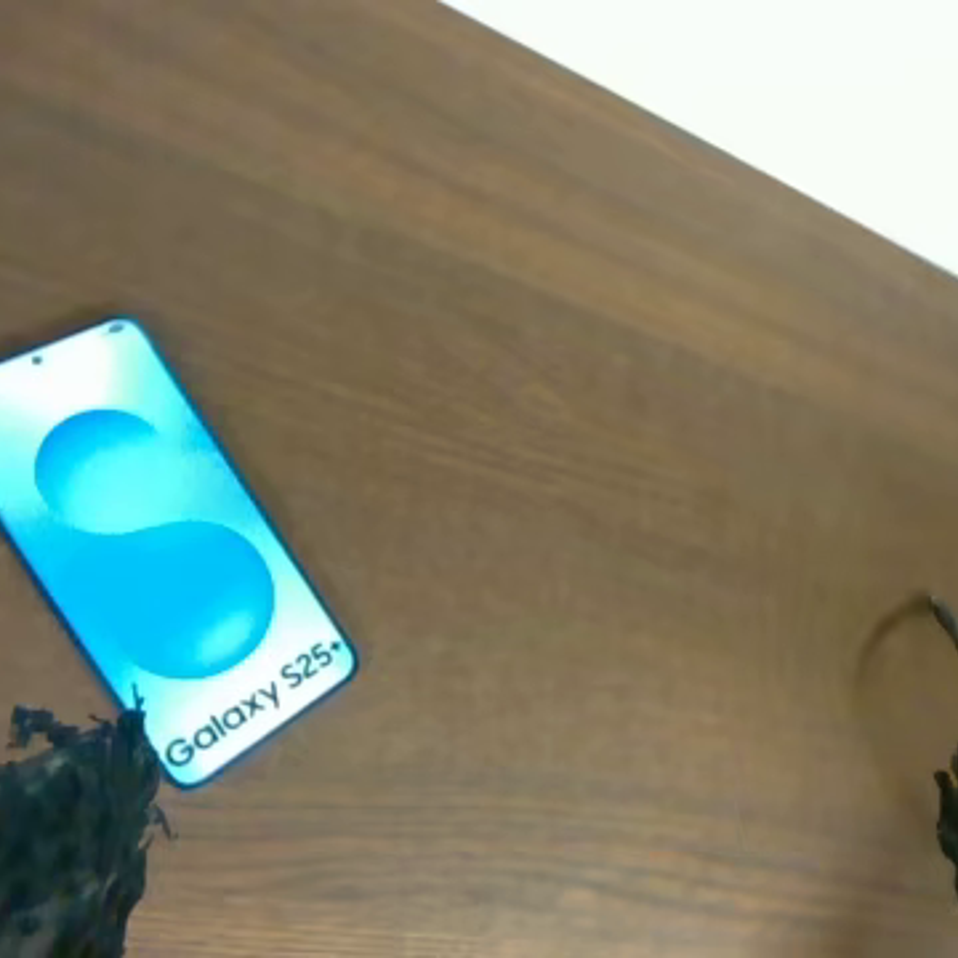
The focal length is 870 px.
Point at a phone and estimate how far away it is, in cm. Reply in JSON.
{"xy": [75, 435], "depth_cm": 29.9}
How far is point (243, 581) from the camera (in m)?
0.310
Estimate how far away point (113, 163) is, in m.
0.340
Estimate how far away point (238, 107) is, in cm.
37.4
